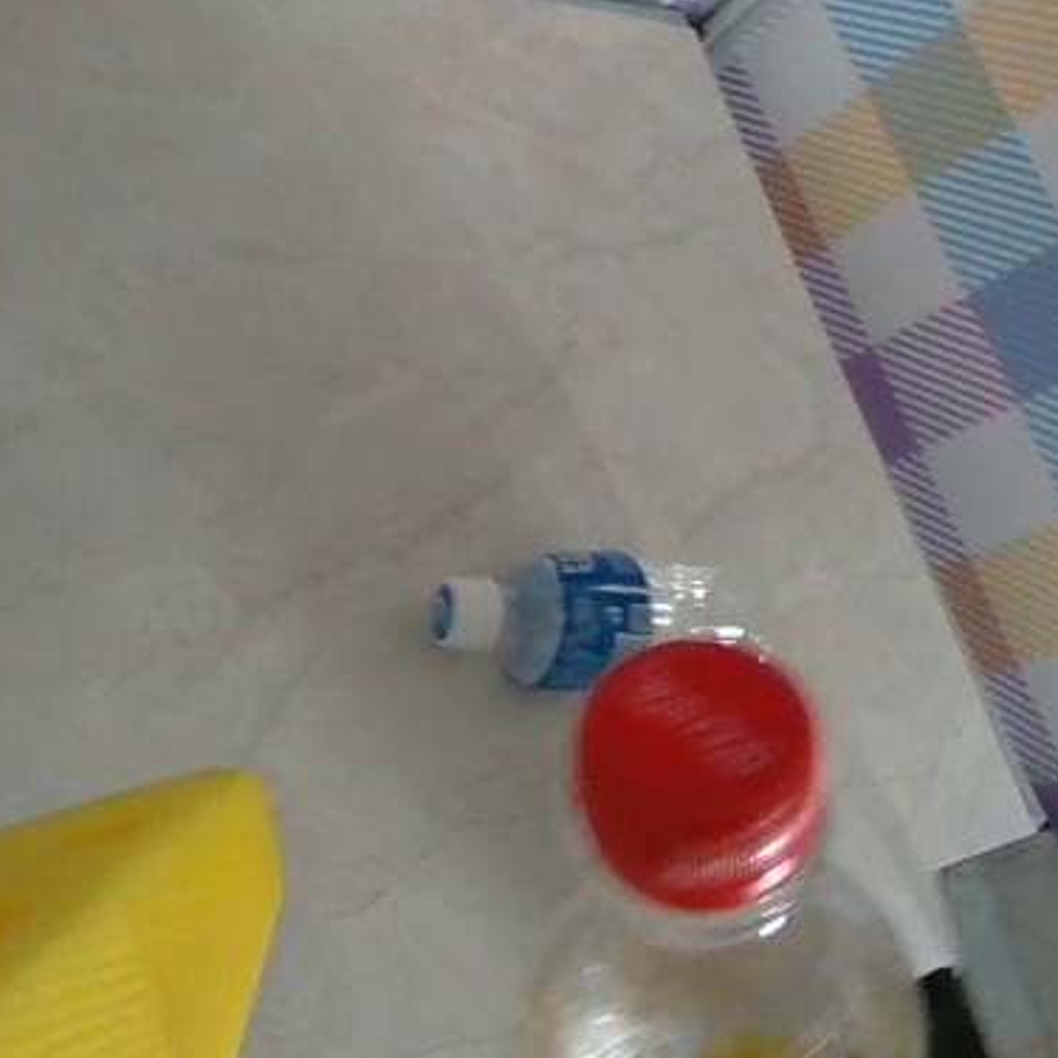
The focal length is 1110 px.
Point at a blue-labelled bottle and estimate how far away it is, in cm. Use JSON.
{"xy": [574, 613], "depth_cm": 47.8}
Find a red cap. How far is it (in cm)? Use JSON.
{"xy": [698, 839], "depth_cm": 12.5}
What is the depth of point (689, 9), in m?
0.877
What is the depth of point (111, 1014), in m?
0.068
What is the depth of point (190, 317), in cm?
47.5
